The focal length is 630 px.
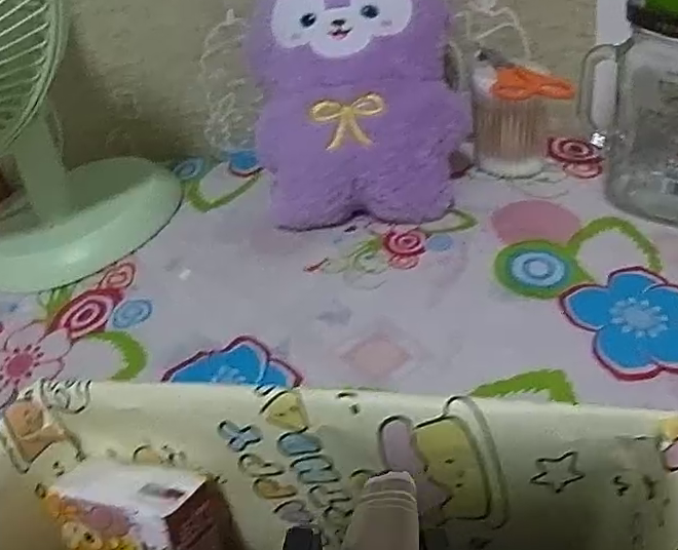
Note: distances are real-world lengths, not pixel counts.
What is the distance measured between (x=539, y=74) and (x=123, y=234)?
30.6cm

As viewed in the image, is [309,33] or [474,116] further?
[474,116]

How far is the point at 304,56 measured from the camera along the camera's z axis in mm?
387

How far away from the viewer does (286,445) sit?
0.543 feet

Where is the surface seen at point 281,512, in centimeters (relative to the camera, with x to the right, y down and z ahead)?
(-1.8, 7.1, 18.1)

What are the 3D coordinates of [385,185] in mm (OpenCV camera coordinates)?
(29, -57, 393)

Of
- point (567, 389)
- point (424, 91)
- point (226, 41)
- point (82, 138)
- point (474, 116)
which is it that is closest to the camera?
point (567, 389)

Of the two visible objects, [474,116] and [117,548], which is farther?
[474,116]

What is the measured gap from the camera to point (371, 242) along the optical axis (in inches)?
15.59

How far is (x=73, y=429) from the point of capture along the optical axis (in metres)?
0.183

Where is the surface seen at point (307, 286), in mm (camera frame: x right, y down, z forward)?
(-18, 7, 369)

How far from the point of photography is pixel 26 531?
16.5 cm

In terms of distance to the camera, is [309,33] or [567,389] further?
[309,33]

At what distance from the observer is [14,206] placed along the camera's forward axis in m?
0.500

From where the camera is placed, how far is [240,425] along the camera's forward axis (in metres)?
0.166

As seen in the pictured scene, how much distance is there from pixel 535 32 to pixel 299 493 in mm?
415

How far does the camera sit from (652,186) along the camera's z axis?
365 mm

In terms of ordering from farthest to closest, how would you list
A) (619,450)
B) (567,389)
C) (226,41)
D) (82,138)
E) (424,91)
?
(82,138)
(226,41)
(424,91)
(567,389)
(619,450)

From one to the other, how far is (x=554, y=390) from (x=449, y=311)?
0.251ft

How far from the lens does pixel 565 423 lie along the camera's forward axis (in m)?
0.144

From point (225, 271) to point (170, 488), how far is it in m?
0.240

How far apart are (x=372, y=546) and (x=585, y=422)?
7.0 centimetres

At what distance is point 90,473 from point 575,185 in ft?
1.216
